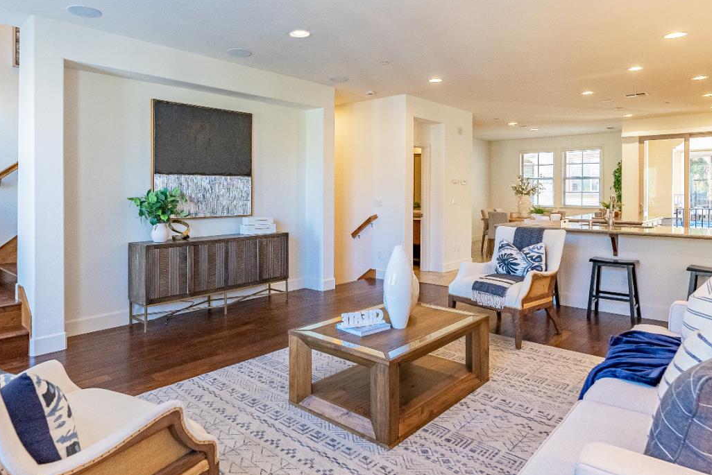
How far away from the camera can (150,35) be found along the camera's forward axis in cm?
404

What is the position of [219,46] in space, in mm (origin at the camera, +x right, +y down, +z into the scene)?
(-1304, -1826, 4395)

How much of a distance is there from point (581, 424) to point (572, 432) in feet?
0.27

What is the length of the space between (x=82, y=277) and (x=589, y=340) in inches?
179

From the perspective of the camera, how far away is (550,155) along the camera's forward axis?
1223 cm

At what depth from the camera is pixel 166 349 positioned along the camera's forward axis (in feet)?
12.8

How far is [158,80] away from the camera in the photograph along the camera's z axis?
458cm

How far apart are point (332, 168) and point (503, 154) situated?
26.4 ft

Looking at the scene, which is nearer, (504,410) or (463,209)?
(504,410)

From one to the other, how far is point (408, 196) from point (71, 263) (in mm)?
4313

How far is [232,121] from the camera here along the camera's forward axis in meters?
5.37

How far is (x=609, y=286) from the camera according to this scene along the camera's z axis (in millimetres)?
5295

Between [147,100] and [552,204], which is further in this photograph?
[552,204]

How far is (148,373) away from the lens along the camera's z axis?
3.39 metres

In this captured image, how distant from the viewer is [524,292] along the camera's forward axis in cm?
396

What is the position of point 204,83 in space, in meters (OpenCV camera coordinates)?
(-1.57, -1.59, 4.77)

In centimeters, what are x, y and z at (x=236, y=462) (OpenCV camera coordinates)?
(-56, 105, 228)

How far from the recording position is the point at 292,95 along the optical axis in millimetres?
5656

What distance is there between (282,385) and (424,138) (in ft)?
17.9

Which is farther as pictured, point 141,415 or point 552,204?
point 552,204

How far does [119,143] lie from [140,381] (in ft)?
7.96

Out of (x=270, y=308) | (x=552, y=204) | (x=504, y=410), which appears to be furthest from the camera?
(x=552, y=204)

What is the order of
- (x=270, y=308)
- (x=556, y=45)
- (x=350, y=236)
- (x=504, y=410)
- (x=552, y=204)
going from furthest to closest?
(x=552, y=204) > (x=350, y=236) > (x=270, y=308) > (x=556, y=45) > (x=504, y=410)
